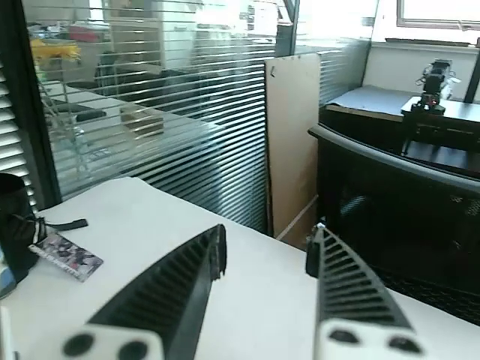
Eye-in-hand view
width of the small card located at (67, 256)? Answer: approx. 47 mm
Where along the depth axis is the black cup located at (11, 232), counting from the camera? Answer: approx. 480 mm
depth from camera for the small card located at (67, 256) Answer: approx. 529 mm
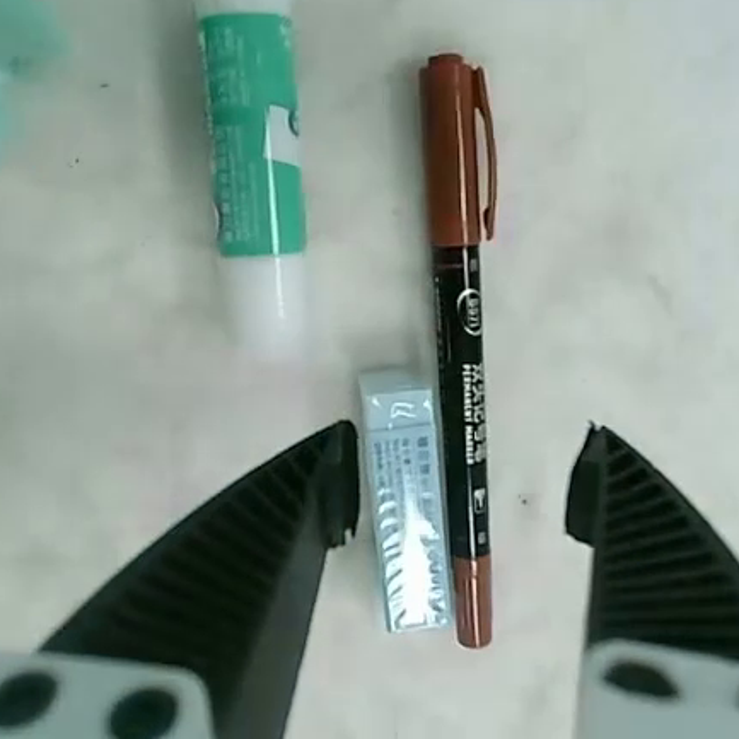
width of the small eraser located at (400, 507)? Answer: approx. 16 mm
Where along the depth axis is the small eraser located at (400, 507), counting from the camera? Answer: approx. 177 mm
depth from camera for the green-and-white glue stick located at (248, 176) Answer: approx. 160 mm
